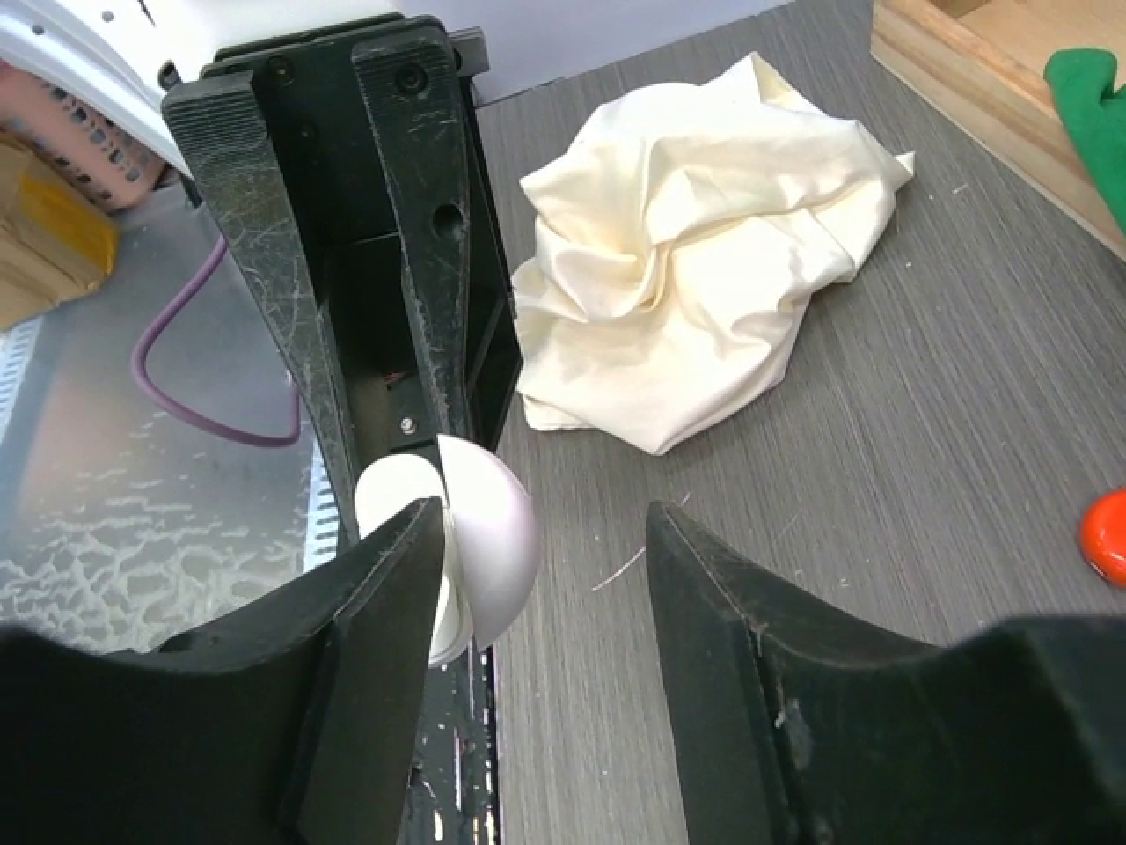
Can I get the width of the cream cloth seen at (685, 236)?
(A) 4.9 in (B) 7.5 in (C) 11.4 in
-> (B) 7.5 in
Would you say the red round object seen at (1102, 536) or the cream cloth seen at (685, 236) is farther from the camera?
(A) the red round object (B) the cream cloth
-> (B) the cream cloth
